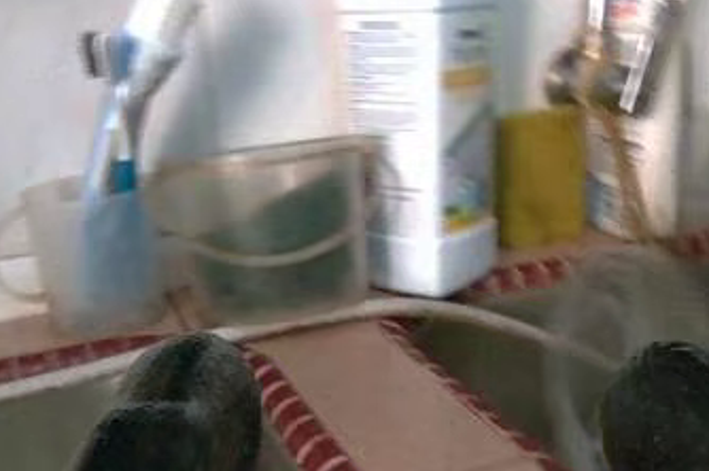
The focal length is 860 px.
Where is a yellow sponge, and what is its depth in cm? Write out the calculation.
Position in the image: (542, 143)
Endpoints: (540, 111), (540, 245)
Size in pixels = 245 - 111 = 134 px
True size ≈ 9.0 cm
Depth = focal length × true size / size in pixels = 860 × 9.0 / 134 = 57.8 cm
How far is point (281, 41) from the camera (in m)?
0.518
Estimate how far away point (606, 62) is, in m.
0.562
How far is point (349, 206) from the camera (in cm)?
45.9
